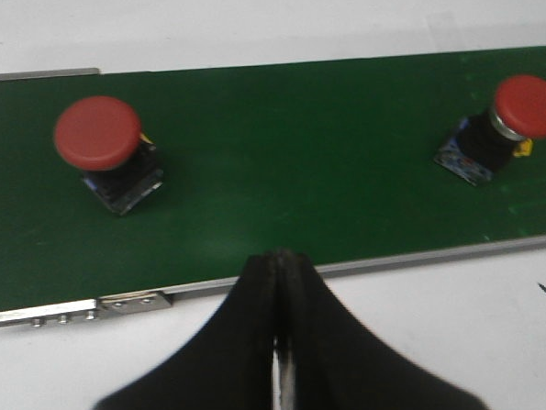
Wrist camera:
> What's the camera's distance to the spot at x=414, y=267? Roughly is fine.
About 36 centimetres from the camera.
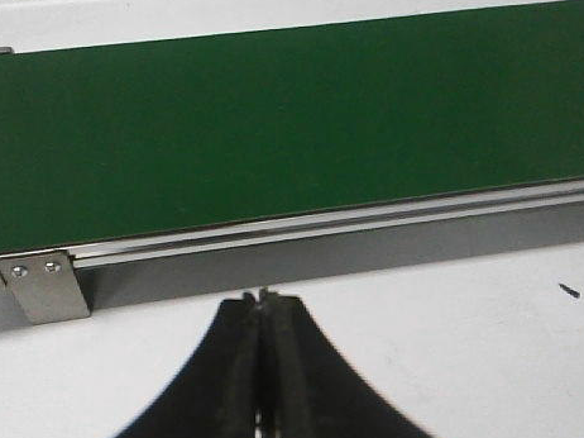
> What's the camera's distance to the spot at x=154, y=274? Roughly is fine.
About 37 centimetres from the camera.
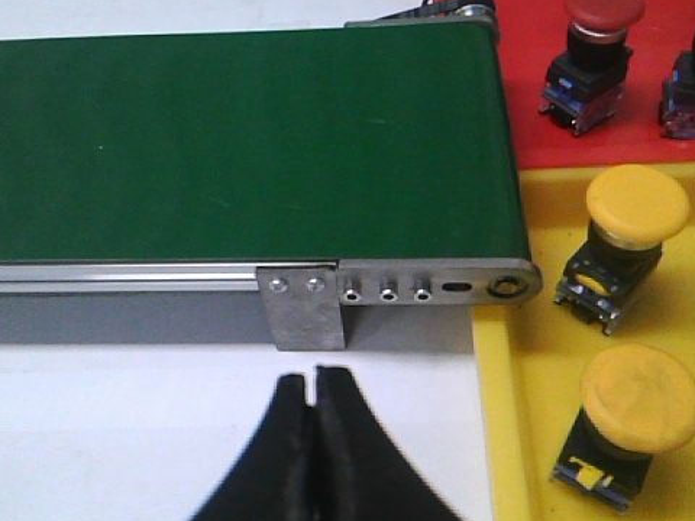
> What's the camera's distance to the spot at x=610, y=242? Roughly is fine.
About 29 centimetres from the camera.
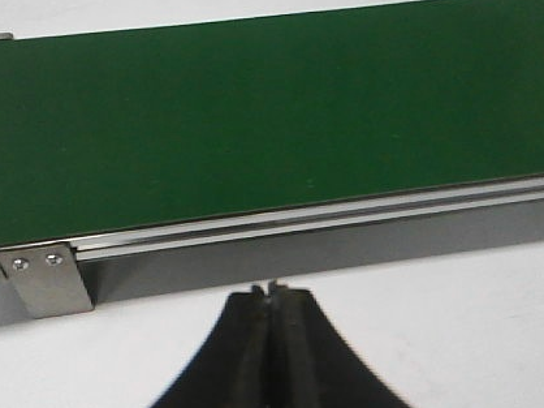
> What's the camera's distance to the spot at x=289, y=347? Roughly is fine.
About 9 centimetres from the camera.
